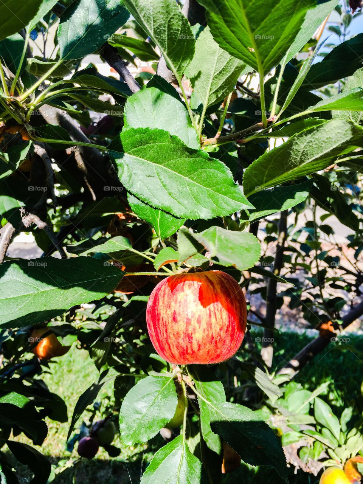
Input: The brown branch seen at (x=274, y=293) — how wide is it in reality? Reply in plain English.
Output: It's about 1.7 cm across.
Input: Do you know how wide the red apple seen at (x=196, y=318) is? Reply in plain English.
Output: Probably around 7.3 cm.
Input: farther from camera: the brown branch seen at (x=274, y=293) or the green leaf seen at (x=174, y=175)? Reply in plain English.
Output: The brown branch, I'd say.
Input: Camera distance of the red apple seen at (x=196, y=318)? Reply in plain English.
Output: Roughly 38.9 cm.
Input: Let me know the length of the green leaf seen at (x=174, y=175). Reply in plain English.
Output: Roughly 9.6 cm at its longest.
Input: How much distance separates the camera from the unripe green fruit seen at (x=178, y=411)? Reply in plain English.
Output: Depth: 52.3 cm.
